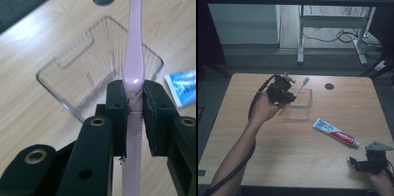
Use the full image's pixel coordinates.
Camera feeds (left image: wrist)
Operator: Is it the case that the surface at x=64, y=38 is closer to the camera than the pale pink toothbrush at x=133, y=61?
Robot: No.
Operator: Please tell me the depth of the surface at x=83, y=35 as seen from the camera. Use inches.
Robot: Around 8 inches.
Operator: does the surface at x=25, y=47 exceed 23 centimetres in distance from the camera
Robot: Yes.
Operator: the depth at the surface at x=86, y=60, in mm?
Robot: Around 236 millimetres.
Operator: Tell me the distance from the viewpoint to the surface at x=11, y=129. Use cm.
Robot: Around 30 centimetres.
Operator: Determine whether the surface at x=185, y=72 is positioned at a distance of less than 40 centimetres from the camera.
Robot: Yes.
